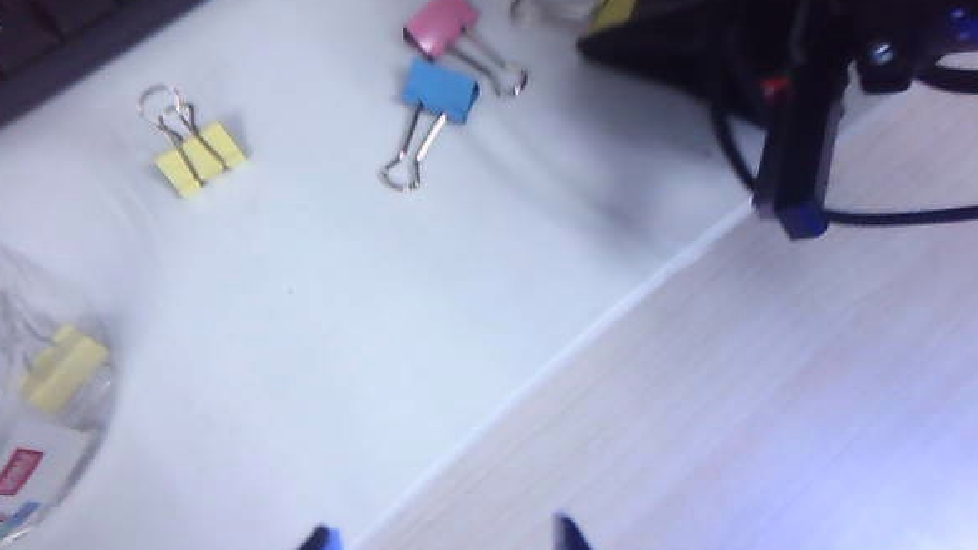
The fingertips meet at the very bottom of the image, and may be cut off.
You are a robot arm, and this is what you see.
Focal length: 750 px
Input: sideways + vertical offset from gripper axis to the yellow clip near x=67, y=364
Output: The alignment correction needed for the yellow clip near x=67, y=364 in the tool frame is 0.130 m left and 0.064 m down.
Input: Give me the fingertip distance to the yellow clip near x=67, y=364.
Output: The yellow clip near x=67, y=364 sits 0.187 m from the gripper's fingertips.
